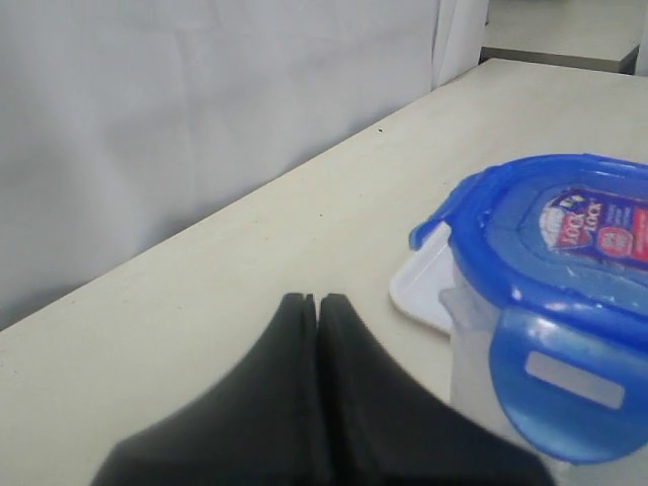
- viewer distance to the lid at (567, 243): 129 millimetres
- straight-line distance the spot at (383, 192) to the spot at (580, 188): 359 millimetres
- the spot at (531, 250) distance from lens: 128 millimetres
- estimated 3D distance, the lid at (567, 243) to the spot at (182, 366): 264 millimetres
